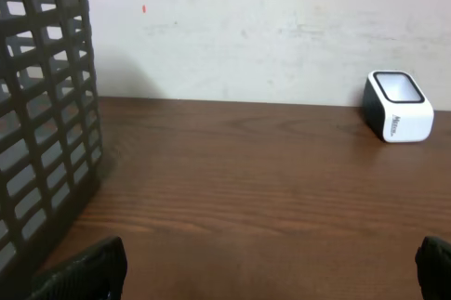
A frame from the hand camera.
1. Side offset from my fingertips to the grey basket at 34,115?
Left by 0.186 metres
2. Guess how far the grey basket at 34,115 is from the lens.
0.238 metres
